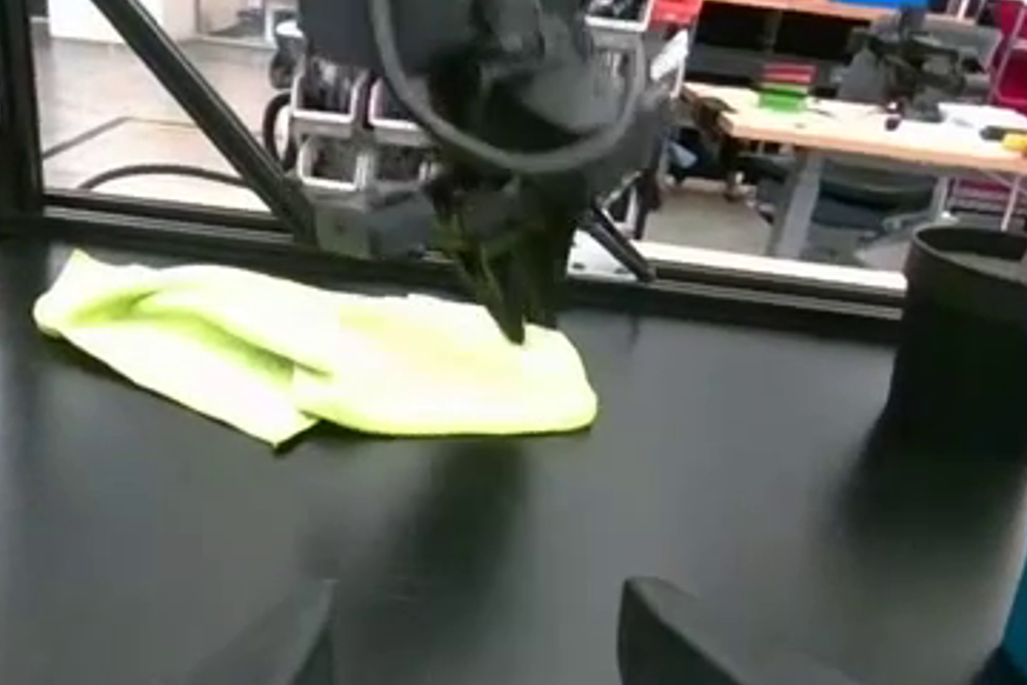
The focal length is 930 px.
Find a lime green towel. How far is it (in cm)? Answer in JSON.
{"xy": [266, 352], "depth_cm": 49.2}
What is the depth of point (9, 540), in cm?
35.2
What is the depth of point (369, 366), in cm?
48.3
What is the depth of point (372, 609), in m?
0.338
